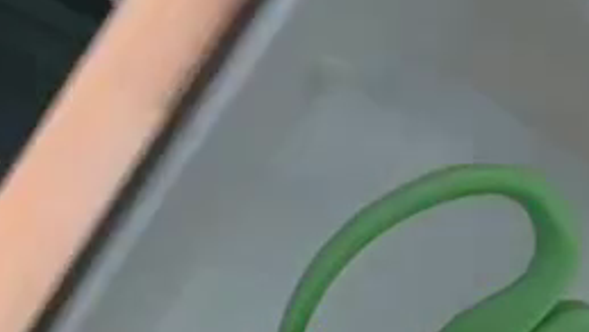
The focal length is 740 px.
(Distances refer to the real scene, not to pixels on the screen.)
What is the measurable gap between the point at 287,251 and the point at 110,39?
0.207 ft

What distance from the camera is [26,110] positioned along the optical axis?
50.3 centimetres

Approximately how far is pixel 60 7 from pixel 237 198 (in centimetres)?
39.6

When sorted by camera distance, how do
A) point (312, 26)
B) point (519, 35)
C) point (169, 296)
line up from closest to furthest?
point (312, 26), point (519, 35), point (169, 296)

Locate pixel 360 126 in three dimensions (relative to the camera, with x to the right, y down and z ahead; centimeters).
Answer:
(1.4, -0.9, 17.2)

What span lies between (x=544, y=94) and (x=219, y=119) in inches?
3.38

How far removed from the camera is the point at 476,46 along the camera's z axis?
0.150 metres

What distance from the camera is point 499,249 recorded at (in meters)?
0.167

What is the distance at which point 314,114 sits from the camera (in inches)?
6.72

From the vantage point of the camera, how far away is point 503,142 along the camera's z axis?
17.2cm

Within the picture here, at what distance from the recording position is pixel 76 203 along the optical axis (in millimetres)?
163

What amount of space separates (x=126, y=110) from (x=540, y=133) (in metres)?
0.093

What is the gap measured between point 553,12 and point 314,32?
4.0 cm

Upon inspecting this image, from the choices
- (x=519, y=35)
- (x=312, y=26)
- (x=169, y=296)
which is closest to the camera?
(x=312, y=26)

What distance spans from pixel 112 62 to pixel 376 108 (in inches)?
2.39

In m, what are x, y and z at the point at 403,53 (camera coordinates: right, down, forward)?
(0.023, -0.024, 0.166)

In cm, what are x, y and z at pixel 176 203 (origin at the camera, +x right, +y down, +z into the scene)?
(-1.7, 0.5, 10.4)

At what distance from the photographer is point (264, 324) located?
6.61 inches

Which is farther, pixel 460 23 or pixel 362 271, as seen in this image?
pixel 362 271

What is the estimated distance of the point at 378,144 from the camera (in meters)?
0.172

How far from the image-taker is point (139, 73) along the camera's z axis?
0.168 metres

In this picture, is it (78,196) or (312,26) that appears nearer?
(312,26)
